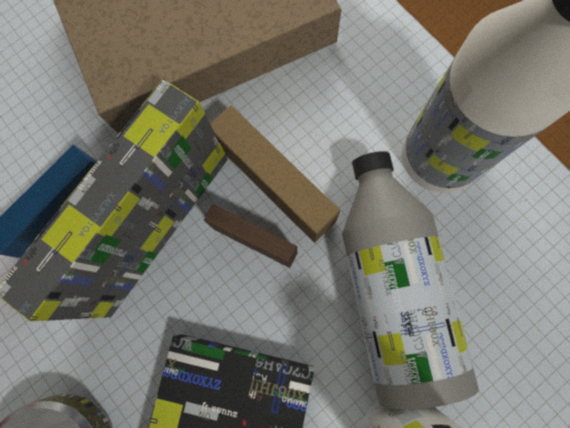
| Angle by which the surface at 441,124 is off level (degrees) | 90 |
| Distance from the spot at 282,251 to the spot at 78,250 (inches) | 5.3 |
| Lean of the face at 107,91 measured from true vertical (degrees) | 90 |
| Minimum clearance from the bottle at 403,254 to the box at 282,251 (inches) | 1.4 |
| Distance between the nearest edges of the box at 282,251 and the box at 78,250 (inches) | 1.0 |
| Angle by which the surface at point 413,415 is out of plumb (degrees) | 0 |
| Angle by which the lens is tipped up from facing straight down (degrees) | 12 |
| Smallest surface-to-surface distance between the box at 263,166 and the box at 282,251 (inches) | 0.6 |
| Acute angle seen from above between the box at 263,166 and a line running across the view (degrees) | 46 |
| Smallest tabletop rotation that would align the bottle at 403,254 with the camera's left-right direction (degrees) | 79 |
